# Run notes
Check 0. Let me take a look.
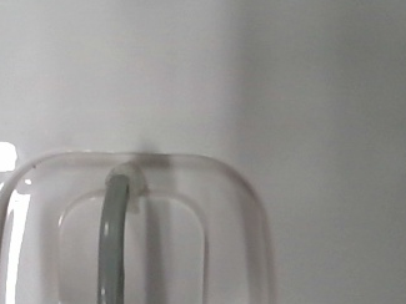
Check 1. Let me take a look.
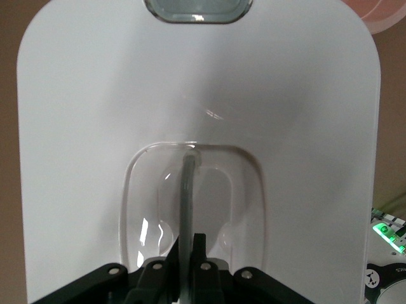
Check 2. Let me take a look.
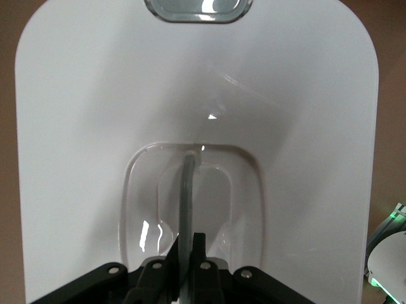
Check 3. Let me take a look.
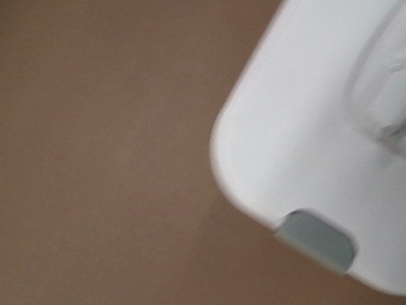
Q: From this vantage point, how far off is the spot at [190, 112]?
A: 511 mm, roughly.
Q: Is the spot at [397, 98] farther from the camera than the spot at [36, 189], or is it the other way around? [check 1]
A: The spot at [397, 98] lies farther out.
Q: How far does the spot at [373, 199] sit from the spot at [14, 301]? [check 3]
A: About 442 mm, straight-line.
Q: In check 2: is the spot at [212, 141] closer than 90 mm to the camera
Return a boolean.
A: false
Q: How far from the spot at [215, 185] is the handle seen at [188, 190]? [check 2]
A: About 56 mm, straight-line.
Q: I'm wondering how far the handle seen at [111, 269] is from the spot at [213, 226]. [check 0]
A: It comes to 84 mm.
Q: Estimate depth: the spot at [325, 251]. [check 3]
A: 361 mm.
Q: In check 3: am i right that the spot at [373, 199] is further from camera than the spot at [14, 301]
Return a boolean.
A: false
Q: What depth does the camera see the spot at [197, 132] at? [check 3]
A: The spot at [197, 132] sits about 512 mm away.
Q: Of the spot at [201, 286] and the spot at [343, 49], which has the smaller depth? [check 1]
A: The spot at [201, 286], by the look of it.
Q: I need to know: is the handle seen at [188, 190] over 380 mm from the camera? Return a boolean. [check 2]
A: false
